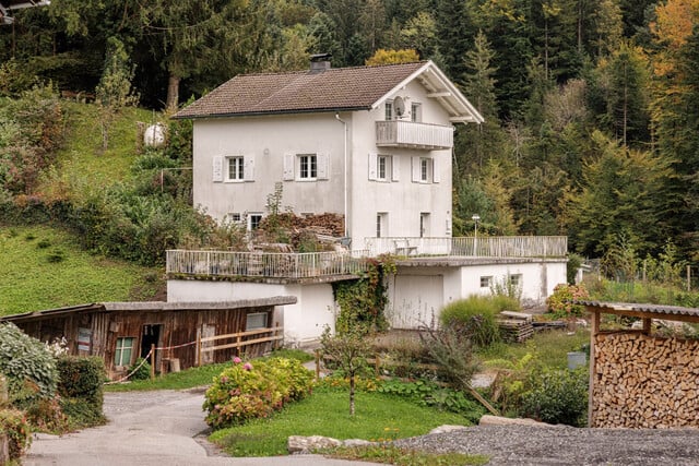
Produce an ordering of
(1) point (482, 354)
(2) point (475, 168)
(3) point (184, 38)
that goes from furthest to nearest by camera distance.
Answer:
(2) point (475, 168) > (3) point (184, 38) > (1) point (482, 354)

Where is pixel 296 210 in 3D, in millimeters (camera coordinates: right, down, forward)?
(-1907, -826, 41688)

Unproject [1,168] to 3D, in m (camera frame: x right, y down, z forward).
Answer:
(-13.48, -2.50, 44.88)

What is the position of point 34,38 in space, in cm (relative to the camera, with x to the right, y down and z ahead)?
(-1567, -967, 5759)

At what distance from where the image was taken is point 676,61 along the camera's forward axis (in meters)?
62.4

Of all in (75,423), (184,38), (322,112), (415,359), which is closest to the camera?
(75,423)

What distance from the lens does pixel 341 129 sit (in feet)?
134

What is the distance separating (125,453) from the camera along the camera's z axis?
18250mm

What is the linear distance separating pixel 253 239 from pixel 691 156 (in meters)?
26.3

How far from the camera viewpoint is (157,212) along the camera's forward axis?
41.0m

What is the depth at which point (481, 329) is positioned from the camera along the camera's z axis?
3478cm

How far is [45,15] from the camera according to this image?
5694 centimetres

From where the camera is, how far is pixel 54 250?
131ft

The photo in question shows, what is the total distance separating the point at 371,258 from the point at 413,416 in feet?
52.2

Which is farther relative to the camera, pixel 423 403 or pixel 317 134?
pixel 317 134

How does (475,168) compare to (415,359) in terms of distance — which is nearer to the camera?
(415,359)

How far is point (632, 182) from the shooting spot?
6009cm

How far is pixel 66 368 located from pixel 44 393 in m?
1.57

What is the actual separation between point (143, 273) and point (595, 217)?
29.3 meters

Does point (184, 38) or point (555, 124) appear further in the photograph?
point (555, 124)

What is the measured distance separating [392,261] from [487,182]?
2749cm

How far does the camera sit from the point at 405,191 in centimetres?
4397

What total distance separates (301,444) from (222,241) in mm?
20228
